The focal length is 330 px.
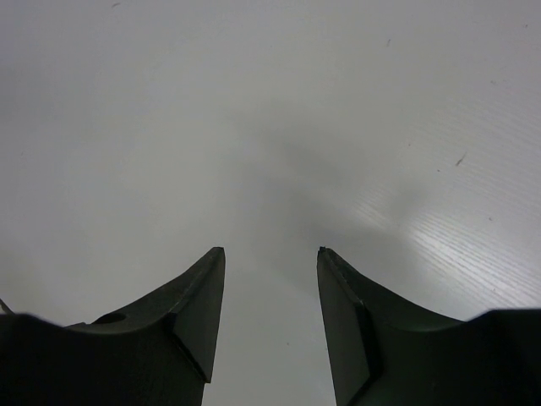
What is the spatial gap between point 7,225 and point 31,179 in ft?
0.280

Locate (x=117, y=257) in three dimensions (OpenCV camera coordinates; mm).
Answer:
(-204, 65, 425)

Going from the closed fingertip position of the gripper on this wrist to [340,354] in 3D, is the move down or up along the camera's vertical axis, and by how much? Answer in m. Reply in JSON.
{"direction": "down", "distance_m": 0.024}

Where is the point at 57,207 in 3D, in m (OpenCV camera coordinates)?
(-0.308, 0.001, 0.464)

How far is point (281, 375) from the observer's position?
0.348 metres

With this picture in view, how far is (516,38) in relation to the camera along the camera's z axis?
0.934 ft

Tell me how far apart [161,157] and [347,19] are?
0.259 m

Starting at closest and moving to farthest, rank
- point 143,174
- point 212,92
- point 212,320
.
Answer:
point 212,320
point 212,92
point 143,174

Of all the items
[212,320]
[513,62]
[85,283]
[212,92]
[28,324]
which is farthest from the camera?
[85,283]

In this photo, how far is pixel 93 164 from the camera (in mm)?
443

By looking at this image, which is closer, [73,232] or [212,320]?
[212,320]

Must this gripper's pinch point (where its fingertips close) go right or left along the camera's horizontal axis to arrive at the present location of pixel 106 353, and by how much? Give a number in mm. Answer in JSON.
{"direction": "left", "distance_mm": 22}

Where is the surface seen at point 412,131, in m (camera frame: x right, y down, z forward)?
(0.128, -0.071, 0.311)

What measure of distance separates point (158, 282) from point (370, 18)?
374 mm

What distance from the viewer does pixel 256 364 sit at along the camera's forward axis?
1.173 feet

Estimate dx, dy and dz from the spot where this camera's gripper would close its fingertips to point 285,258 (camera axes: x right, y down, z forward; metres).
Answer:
(0.012, 0.032, 0.201)

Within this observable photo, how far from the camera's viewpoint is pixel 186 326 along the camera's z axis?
0.083m

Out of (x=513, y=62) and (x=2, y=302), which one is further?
(x=2, y=302)

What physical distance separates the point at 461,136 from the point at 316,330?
230 mm

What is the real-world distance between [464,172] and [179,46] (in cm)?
34.7

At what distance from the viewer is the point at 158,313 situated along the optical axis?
78mm

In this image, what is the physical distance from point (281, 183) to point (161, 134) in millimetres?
169

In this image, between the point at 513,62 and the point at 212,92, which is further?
the point at 212,92

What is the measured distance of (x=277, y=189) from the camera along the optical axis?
1.161 feet

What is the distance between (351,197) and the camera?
0.328 meters

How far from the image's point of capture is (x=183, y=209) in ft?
1.289

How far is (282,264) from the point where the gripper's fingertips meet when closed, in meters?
0.205
